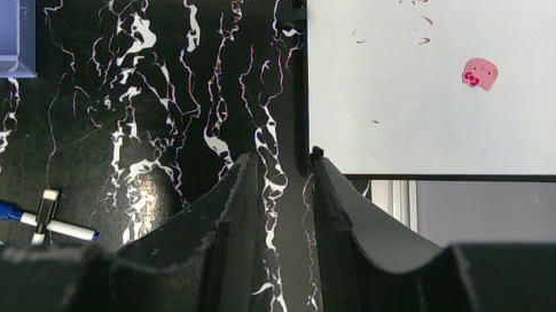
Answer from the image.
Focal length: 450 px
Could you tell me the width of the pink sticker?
2.7 cm

